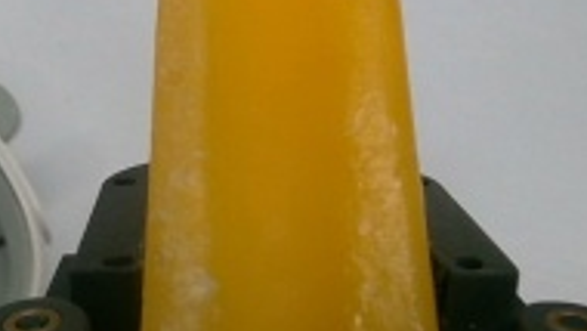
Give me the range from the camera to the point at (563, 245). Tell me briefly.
About 261 mm.
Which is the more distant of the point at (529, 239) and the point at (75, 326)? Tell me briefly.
The point at (529, 239) is deeper.
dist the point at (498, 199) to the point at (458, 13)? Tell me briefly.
My estimate is 79 mm.
